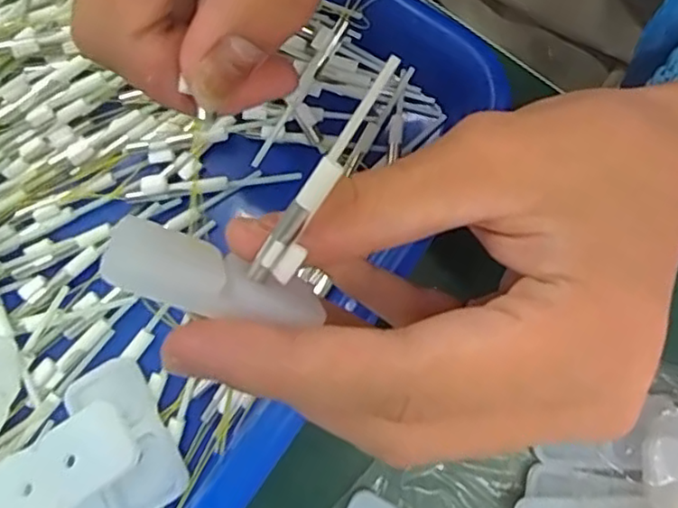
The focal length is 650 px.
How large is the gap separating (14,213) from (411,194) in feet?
0.520

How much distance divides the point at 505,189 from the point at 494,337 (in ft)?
0.117

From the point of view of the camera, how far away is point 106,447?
0.213m

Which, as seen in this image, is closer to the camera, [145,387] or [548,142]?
[548,142]

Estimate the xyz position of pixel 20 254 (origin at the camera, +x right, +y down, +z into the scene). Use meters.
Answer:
(-0.108, -0.002, 0.237)

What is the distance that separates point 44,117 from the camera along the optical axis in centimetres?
23.3

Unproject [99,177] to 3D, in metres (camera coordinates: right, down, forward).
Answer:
(-0.084, -0.028, 0.239)

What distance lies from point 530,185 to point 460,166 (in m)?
0.017

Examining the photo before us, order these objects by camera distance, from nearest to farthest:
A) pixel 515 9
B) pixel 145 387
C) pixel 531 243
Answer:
pixel 531 243, pixel 145 387, pixel 515 9

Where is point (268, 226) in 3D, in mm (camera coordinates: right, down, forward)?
(-15, -7, 150)

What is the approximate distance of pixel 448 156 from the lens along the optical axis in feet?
0.483

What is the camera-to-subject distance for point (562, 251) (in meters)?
0.138

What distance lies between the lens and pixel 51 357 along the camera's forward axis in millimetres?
232

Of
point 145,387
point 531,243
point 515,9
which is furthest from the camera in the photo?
point 515,9

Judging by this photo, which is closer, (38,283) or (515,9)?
(38,283)

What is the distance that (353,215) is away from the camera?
0.147m

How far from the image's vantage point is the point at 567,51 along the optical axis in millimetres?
352

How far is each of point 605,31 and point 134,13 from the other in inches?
11.11

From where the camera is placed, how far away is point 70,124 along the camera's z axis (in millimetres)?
239

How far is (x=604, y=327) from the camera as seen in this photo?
0.130 meters

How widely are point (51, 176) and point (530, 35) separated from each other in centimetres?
26.3

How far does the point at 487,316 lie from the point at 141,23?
0.316ft
